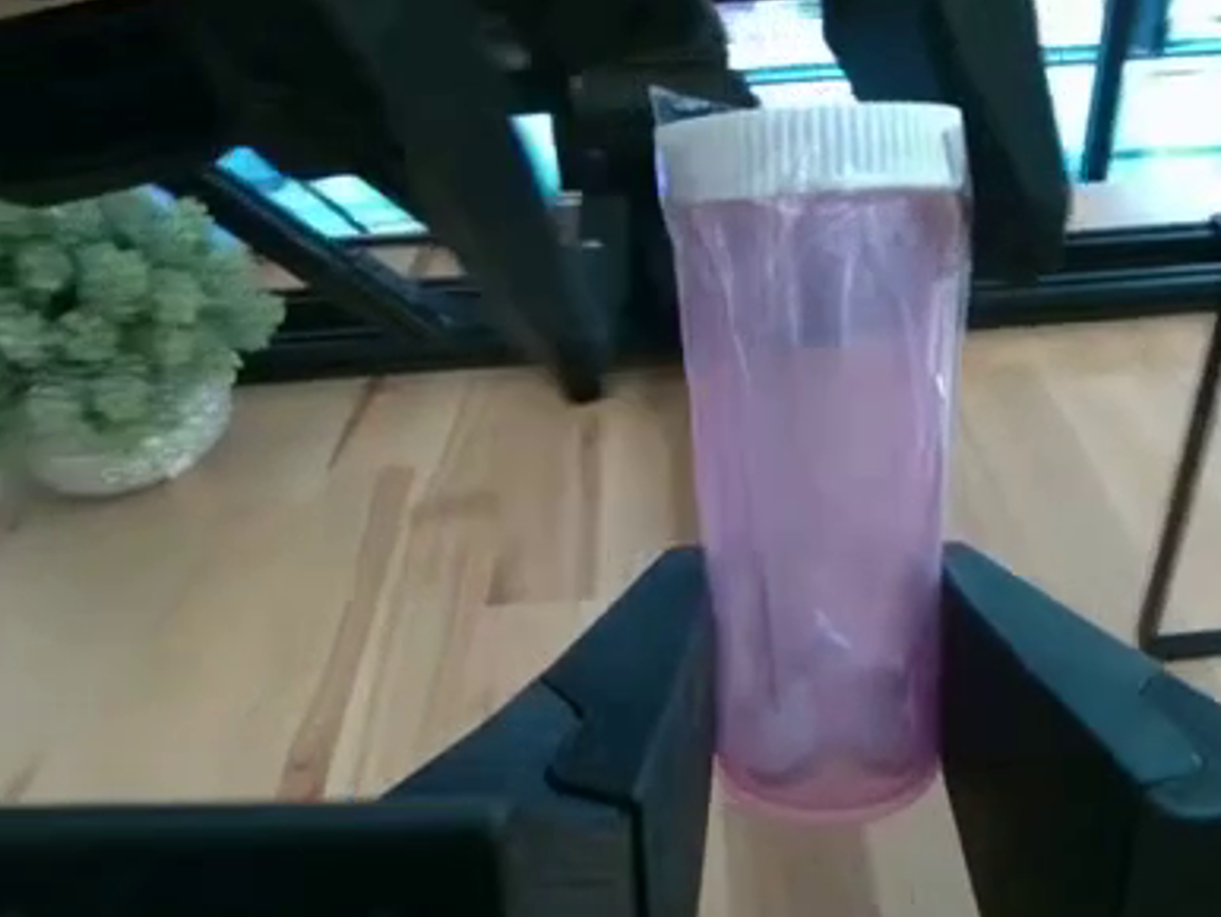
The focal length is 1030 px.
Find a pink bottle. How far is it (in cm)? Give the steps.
Position in the image: (817, 207)
Edge pixels: (808, 109), (867, 818)
Span in the image = sqrt((867 - 808)^2 + (818 - 109)^2) = 711 px
Physical span: about 6.5 cm
Depth = focal length * physical span / span in the image = 1030 * 6.5 / 711 = 9.4 cm
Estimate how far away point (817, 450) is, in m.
0.09
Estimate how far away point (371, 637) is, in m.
0.40
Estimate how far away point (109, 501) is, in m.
0.47
